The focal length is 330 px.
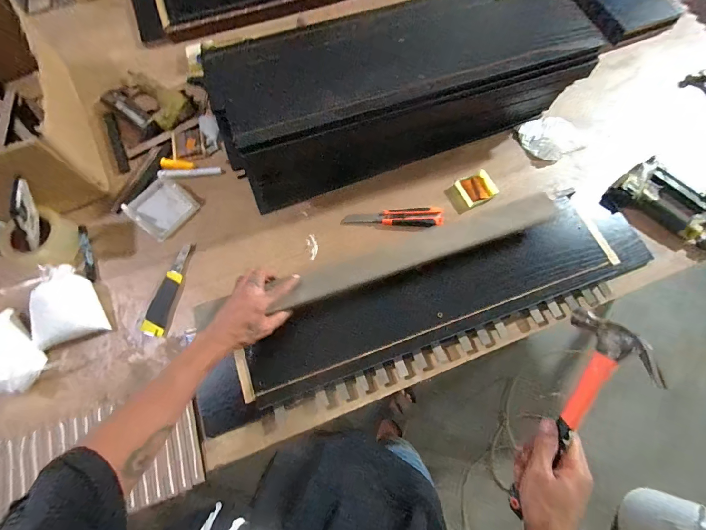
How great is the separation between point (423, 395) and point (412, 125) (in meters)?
1.204

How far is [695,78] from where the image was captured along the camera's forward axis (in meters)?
0.807

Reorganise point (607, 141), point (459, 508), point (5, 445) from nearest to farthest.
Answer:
point (5, 445) < point (607, 141) < point (459, 508)

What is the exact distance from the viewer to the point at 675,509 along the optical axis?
1.117 meters

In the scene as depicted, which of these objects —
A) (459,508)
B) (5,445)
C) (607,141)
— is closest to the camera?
(5,445)

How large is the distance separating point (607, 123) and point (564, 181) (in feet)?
0.660

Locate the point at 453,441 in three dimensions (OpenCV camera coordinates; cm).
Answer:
(43.0, 75.3, 139.6)

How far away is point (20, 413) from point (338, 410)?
543mm

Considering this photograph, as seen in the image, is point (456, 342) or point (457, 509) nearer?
point (456, 342)

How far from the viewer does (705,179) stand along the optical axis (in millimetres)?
707

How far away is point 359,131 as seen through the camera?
2.155ft

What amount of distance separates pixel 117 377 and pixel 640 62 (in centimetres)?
138.0

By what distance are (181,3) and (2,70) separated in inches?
18.17

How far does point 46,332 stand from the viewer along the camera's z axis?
56.6 centimetres

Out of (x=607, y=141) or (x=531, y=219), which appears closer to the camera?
(x=531, y=219)

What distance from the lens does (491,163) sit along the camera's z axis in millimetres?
733

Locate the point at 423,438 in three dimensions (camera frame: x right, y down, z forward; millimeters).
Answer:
(311, 766, 1438)

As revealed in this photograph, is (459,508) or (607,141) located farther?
(459,508)

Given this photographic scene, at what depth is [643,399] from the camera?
1.524 m

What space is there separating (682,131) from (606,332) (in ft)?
2.446

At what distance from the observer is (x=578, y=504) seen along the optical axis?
348 mm

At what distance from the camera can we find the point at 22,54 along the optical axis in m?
0.788

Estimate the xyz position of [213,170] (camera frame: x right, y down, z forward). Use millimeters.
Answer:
(-312, -210, 723)
